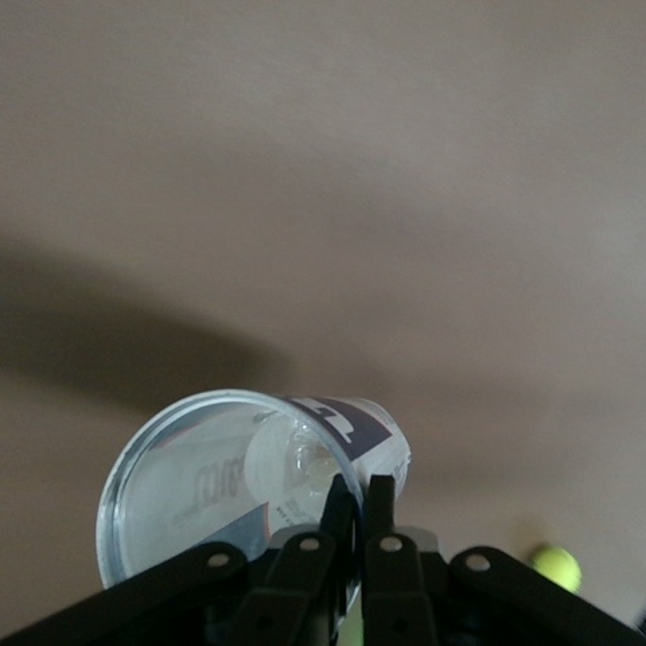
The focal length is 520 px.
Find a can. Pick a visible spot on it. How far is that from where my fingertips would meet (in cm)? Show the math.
Where the fingertips would meet: pixel (363, 526), depth ≈ 16.4 cm
Can: pixel (234, 467), depth ≈ 20.9 cm
Ahead = object depth - fingertip depth = 20.9 - 16.4 = 4.5 cm
Right of the fingertips ≈ -5.4 cm
Down from the fingertips ≈ -0.6 cm
Straight-line distance = √(ahead² + right² + down²) = √(4.5² + (-5.4)² + (-0.6)²) = 7.1 cm
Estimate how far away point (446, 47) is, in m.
0.349
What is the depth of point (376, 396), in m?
0.459
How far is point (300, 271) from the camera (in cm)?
36.8
